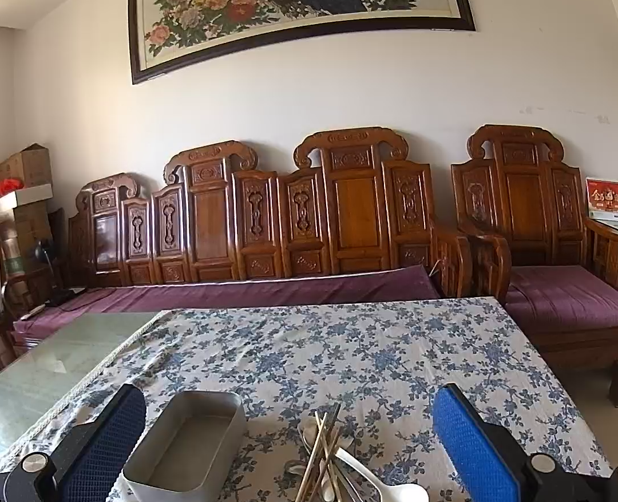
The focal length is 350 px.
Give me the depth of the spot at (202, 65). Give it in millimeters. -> 1603 mm
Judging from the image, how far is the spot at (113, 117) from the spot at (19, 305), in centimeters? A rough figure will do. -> 121 cm
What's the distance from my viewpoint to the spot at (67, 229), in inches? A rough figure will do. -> 75 in
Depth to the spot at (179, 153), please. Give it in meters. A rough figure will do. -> 1.71 m
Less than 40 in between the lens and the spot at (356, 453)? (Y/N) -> Y
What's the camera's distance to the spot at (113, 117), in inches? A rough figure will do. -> 69 in
